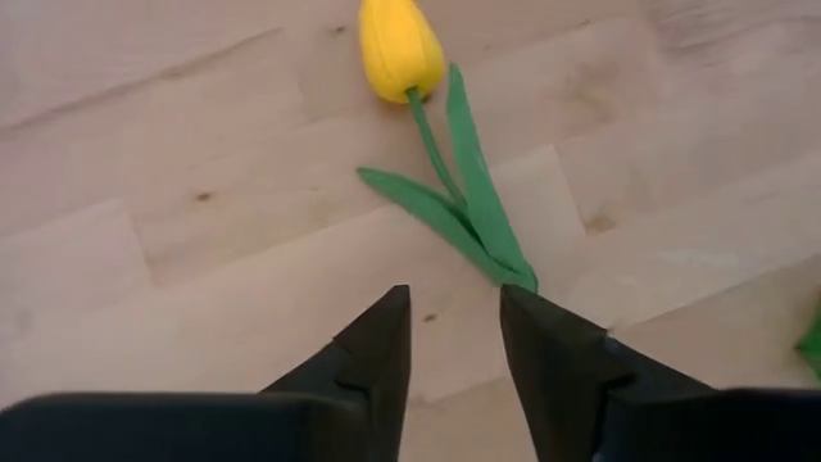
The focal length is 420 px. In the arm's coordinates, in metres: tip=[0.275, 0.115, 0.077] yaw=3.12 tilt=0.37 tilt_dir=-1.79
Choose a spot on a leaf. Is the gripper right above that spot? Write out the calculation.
Leaf: pixel (417, 198)
Where the gripper would land: (422, 277)
Error right in the image ≈ -0.003 m
Error up in the image ≈ 0.037 m
Image right, in the arm's axes = (cos(yaw), sin(yaw)) = (cos(3.12), sin(3.12)) = (-1.000, 0.022)
Image up, in the arm's axes = (-sin(yaw), cos(yaw)) = (-0.022, -1.000)
Move = error right · image right + error up · image up = -0.003 · (-1.000, 0.022) + 0.037 · (-0.022, -1.000) = (0.002, -0.037) m
Goal = tip + move = (0.275, 0.115) + (0.002, -0.037) = (0.277, 0.078) m
Length of the move = √(0.002² + (-0.037)²) = 0.037 m
Lined up (within 0.02 m)? 0.037 ≥ 0.02, so no
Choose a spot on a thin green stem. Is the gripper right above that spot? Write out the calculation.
Thin green stem: pixel (429, 140)
Where the gripper would land: (422, 277)
Error right in the image ≈ 0.003 m
Error up in the image ≈ 0.063 m
Image right, in the arm's axes = (cos(yaw), sin(yaw)) = (cos(3.12), sin(3.12)) = (-1.000, 0.022)
Image up, in the arm's axes = (-sin(yaw), cos(yaw)) = (-0.022, -1.000)
Move = error right · image right + error up · image up = 0.003 · (-1.000, 0.022) + 0.063 · (-0.022, -1.000) = (-0.004, -0.063) m
Goal = tip + move = (0.275, 0.115) + (-0.004, -0.063) = (0.271, 0.052) m
Length of the move = √((-0.004)² + (-0.063)²) = 0.063 m
Lined up (within 0.02 m)? 0.063 ≥ 0.02, so no
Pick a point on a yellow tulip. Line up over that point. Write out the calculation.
Yellow tulip: pixel (403, 58)
Where the gripper would land: (422, 277)
Error right in the image ≈ -0.010 m
Error up in the image ≈ 0.094 m
Image right, in the arm's axes = (cos(yaw), sin(yaw)) = (cos(3.12), sin(3.12)) = (-1.000, 0.022)
Image up, in the arm's axes = (-sin(yaw), cos(yaw)) = (-0.022, -1.000)
Move = error right · image right + error up · image up = -0.010 · (-1.000, 0.022) + 0.094 · (-0.022, -1.000) = (0.008, -0.094) m
Goal = tip + move = (0.275, 0.115) + (0.008, -0.094) = (0.283, 0.021) m
Length of the move = √(0.008² + (-0.094)²) = 0.094 m
Lined up to begin with (within 0.02 m)? 0.094 ≥ 0.02, so no
